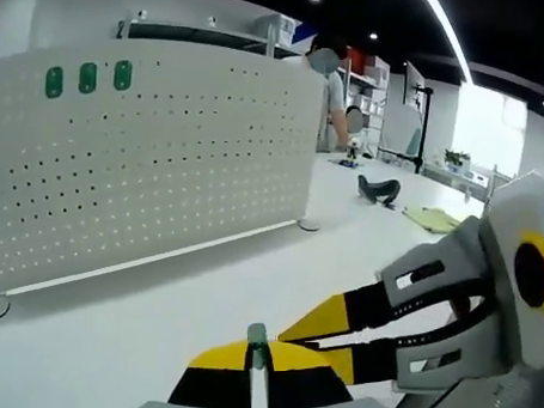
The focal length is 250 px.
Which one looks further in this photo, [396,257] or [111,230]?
[396,257]

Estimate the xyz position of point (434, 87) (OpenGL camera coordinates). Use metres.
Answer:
(3.779, 2.732, -4.504)

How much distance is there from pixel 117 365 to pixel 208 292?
0.593 feet

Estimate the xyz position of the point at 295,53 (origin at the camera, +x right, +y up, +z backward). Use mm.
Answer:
(317, 1827, -2668)

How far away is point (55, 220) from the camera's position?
274mm

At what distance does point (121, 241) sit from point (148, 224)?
5.6 centimetres

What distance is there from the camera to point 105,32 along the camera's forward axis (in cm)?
170.7

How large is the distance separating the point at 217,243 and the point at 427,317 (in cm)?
42.8

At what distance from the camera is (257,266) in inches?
17.56

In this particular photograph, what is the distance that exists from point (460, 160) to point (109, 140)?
4136mm

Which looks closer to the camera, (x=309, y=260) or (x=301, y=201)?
(x=309, y=260)

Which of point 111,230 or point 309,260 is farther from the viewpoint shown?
point 309,260

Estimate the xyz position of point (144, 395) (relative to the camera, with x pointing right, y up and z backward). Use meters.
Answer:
(-0.132, -0.200, -0.183)

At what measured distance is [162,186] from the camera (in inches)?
15.03

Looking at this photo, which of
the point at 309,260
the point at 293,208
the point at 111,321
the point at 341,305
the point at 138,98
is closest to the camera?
the point at 341,305

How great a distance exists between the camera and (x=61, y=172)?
26.4 centimetres

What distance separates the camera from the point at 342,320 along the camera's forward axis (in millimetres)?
117

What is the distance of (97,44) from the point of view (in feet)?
0.76

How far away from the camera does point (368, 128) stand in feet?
14.56

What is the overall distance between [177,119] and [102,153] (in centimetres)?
12.7

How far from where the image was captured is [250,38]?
90.84 inches

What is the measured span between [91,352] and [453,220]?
3.573 ft

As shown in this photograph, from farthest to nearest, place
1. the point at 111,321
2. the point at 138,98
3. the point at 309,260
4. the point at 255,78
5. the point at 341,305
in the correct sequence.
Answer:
the point at 309,260
the point at 255,78
the point at 138,98
the point at 111,321
the point at 341,305
